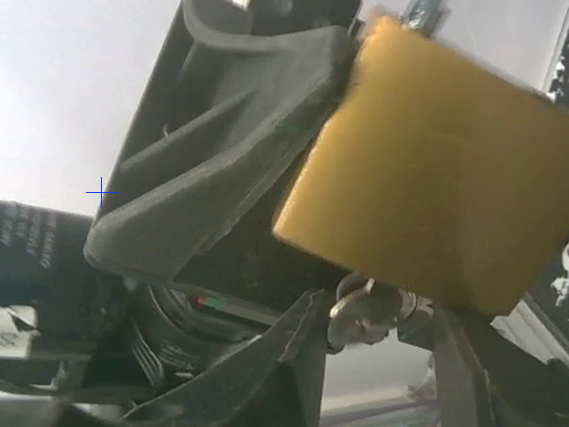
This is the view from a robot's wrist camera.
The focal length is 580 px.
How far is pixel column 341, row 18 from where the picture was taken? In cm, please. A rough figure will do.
24
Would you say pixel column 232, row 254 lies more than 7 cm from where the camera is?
Yes
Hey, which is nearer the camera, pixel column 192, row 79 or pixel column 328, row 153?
pixel column 328, row 153
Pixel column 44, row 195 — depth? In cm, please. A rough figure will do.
61
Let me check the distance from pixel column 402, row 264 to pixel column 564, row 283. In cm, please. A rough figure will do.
53
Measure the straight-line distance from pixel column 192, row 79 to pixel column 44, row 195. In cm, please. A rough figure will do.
48
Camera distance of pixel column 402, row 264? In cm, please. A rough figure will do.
11
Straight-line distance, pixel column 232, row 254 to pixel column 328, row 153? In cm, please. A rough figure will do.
7
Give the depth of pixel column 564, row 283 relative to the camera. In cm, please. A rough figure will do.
56
